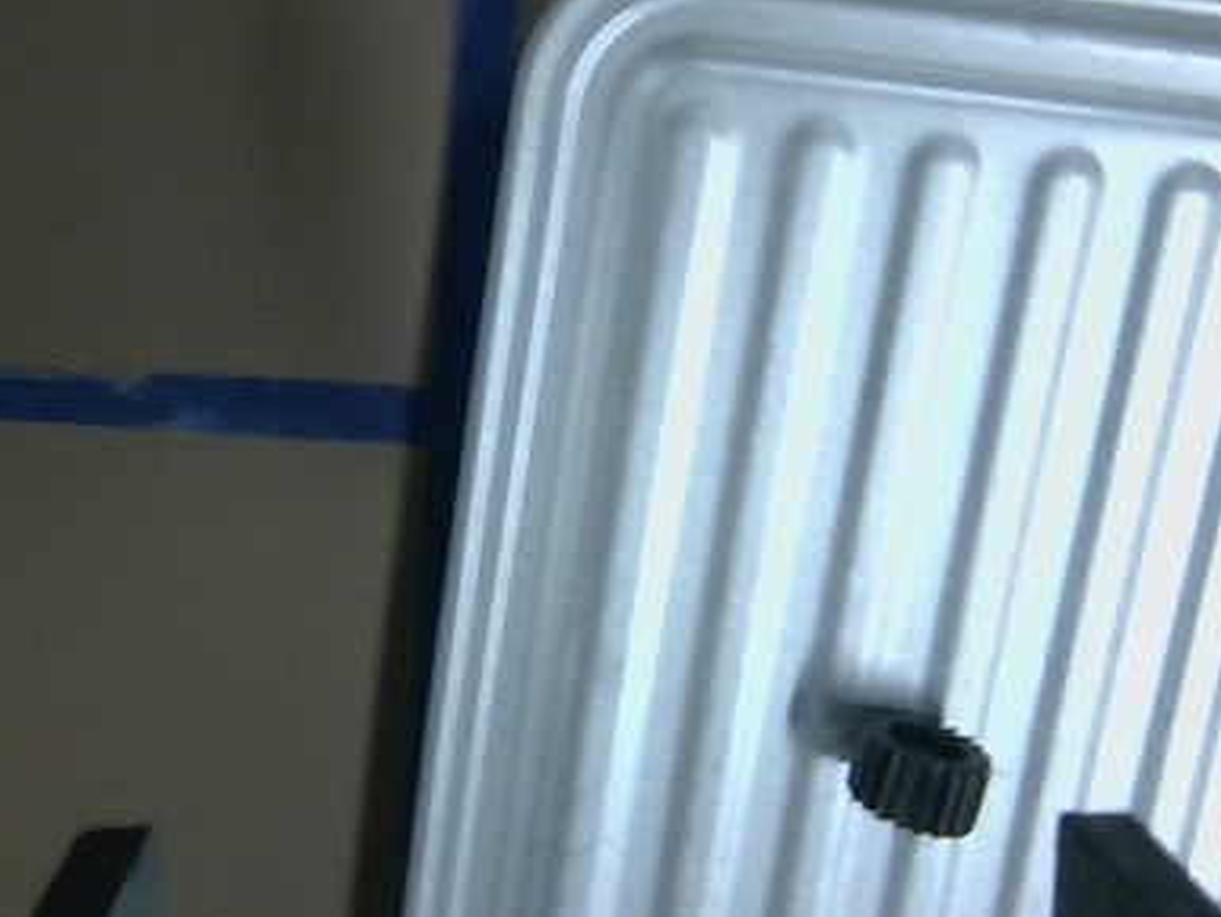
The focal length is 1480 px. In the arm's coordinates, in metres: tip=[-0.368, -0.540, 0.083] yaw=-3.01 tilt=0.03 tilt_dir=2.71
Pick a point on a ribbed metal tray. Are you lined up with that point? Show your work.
Ribbed metal tray: at (978, 331)
Where the gripper would land: (550, 607)
Gap right in the picture ≈ 0.070 m
Gap up in the picture ≈ 0.044 m
Picture right, in the arm's axes = (cos(yaw), sin(yaw)) = (cos(-3.01), sin(-3.01)) = (-0.991, -0.131)
Picture up, in the arm's axes = (-sin(yaw), cos(yaw)) = (0.131, -0.991)
Move = gap right × picture right + gap up × picture up = 0.070 × (-0.991, -0.131) + 0.044 × (0.131, -0.991) = (-0.064, -0.053) m
Target = tip + move = (-0.368, -0.540) + (-0.064, -0.053) = (-0.432, -0.593) m
Length of the move = √((-0.064)² + (-0.053)²) = 0.083 m
Lined up (within 0.02 m)? 0.083 ≥ 0.02, so no
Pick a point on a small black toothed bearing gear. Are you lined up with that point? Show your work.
Small black toothed bearing gear: at (914, 769)
Where the gripper would land: (550, 607)
Gap right in the picture ≈ 0.056 m
Gap up in the picture ≈ -0.022 m
Picture right, in the arm's axes = (cos(yaw), sin(yaw)) = (cos(-3.01), sin(-3.01)) = (-0.991, -0.131)
Picture up, in the arm's axes = (-sin(yaw), cos(yaw)) = (0.131, -0.991)
Move = gap right × picture right + gap up × picture up = 0.056 × (-0.991, -0.131) + (-0.022) × (0.131, -0.991) = (-0.058, 0.014) m
Target = tip + move = (-0.368, -0.540) + (-0.058, 0.014) = (-0.426, -0.526) m
Length of the move = √((-0.058)² + 0.014²) = 0.060 m
Lined up (within 0.02 m)? 0.060 ≥ 0.02, so no
